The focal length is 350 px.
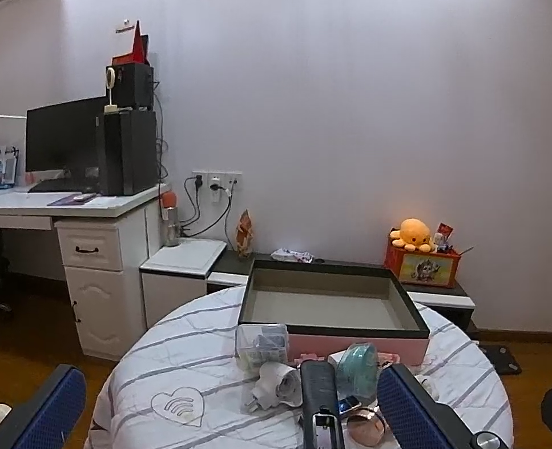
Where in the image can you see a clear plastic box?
(261, 341)

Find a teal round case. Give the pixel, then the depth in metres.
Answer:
(357, 366), 0.393 metres

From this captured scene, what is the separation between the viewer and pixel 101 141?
1328mm

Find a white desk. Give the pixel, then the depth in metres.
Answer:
[65, 208], 1.208 metres

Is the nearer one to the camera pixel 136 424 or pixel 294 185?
pixel 136 424

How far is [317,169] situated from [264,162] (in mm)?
251

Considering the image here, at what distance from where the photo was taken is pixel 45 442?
0.065 meters

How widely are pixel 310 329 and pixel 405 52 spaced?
1511 mm

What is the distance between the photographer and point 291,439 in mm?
329

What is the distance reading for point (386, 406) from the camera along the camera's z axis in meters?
0.099

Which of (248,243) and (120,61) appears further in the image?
(248,243)

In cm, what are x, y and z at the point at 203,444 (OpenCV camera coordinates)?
(-7.0, 22.7, 30.9)

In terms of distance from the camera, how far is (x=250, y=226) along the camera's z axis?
1645 millimetres

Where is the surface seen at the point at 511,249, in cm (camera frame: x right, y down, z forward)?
(131.7, 9.2, 163.1)

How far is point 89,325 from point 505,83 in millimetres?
2354

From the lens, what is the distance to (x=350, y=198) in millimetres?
1659

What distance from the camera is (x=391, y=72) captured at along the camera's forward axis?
1.493 metres

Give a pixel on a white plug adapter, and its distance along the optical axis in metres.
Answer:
[270,383], 0.373 metres

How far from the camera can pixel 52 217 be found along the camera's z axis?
122.8 cm

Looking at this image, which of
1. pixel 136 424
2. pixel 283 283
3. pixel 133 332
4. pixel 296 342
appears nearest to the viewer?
pixel 136 424

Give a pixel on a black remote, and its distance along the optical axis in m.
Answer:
(320, 412), 0.343 m

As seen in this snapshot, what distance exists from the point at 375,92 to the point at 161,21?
3.583 feet
